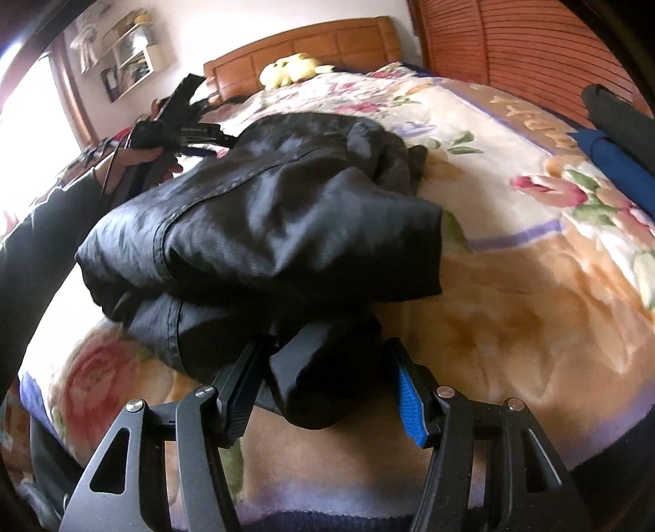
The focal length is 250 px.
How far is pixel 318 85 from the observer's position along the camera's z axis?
45.78 inches

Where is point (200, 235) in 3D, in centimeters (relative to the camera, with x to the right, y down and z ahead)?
(-5.2, -1.7, 9.7)

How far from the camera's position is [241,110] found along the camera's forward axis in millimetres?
1229

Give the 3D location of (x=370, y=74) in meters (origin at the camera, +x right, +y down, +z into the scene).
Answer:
(0.274, -1.239, 1.192)

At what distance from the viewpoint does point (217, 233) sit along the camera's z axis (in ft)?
0.316

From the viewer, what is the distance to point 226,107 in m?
1.374

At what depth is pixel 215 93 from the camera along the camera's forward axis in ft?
4.749

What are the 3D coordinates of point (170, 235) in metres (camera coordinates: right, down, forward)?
(-0.070, -0.019, 0.100)

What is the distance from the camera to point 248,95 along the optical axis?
146.5 cm

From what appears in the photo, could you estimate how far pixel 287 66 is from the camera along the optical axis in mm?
1191

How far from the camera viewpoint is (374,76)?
1.158m

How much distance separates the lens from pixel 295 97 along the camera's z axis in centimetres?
115.0
